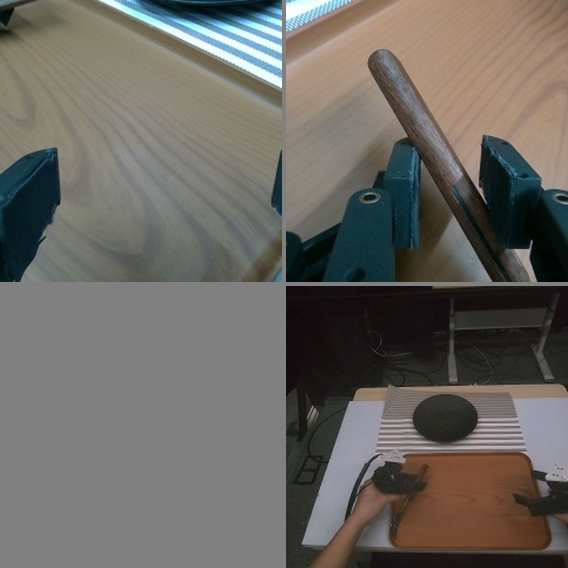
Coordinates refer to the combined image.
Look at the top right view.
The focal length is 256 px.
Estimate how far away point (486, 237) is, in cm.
8.1
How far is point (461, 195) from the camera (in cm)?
8.3
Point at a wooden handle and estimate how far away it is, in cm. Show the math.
Location: (426, 146)
Edge pixels: (433, 178), (459, 162)
Size in the image = sqrt((459 - 433)**2 + (178 - 162)**2) = 31 px
Actual size ~ 1.0 cm
Depth = focal length * actual size / size in the image = 256 * 1.0 / 31 = 8.3 cm
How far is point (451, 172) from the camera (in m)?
0.083
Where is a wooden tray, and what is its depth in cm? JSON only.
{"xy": [560, 77], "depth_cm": 20.0}
